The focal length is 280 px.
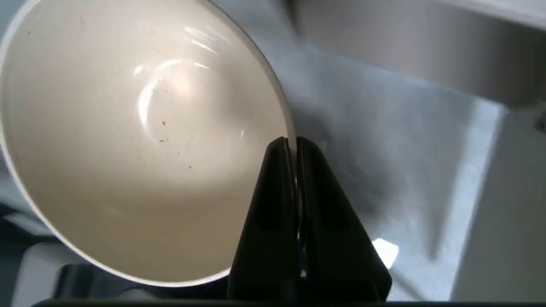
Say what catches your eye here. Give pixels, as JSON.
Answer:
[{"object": "bowl", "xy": [145, 127]}]

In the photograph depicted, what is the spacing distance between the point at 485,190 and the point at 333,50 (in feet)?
1.208

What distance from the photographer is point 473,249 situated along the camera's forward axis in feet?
1.606

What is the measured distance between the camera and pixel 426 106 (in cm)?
61.5

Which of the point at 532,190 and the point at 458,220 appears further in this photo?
the point at 458,220

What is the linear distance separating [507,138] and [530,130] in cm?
4.9

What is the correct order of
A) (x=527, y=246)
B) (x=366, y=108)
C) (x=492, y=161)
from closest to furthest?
(x=527, y=246) < (x=492, y=161) < (x=366, y=108)

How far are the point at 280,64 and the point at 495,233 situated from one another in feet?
1.752

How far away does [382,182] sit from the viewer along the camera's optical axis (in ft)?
2.145

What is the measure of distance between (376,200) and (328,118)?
0.226m

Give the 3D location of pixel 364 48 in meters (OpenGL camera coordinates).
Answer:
(0.172, 0.193, -0.514)

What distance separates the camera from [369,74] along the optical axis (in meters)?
0.635

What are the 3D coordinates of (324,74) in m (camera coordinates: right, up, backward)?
(0.125, 0.184, -0.660)

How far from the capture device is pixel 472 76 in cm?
47.9

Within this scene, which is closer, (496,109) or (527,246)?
(527,246)

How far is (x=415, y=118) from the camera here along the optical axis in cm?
62.3

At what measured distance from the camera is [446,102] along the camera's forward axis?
23.80 inches

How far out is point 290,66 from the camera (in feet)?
2.216
